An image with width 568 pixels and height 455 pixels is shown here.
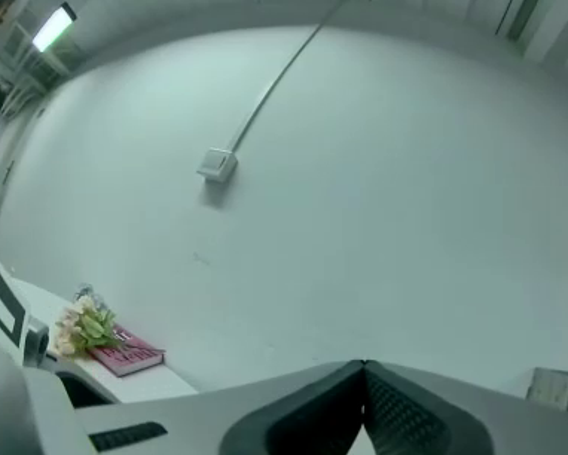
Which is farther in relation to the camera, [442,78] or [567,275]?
[442,78]

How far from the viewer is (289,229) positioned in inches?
22.36

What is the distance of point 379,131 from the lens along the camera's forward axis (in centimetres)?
58.6

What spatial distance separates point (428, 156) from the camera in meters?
0.516

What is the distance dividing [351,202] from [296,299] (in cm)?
26.9

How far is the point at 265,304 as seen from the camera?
52.7 centimetres

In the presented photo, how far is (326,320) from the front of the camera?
470 mm

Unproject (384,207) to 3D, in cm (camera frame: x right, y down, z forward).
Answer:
(23.9, -5.4, 51.0)

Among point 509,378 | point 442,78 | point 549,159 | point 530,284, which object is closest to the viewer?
point 509,378

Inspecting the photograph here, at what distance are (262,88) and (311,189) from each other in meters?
0.473

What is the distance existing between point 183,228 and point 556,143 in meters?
1.263

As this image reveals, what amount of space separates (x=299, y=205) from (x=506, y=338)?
618 mm

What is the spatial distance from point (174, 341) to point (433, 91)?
42.75 inches

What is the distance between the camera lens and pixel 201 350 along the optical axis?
0.543m

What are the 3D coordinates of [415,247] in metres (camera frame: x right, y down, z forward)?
(0.299, 0.042, 0.455)

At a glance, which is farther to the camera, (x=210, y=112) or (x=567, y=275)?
(x=210, y=112)

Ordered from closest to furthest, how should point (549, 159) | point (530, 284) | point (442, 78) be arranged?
point (530, 284) → point (549, 159) → point (442, 78)

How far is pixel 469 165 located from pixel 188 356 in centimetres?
91.7

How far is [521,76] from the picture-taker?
510 millimetres

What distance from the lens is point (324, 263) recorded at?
512 millimetres

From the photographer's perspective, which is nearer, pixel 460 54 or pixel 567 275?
pixel 567 275

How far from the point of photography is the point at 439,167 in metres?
0.498

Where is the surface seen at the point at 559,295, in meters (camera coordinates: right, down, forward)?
(0.692, 0.161, 0.274)
